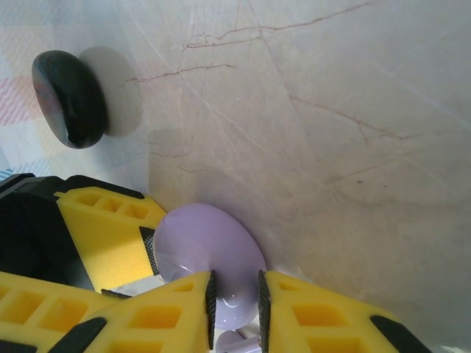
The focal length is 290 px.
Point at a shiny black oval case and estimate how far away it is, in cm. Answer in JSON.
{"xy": [70, 99], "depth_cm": 13.3}
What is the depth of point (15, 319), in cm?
8.4
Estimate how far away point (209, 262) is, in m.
0.097
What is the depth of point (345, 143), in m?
0.065
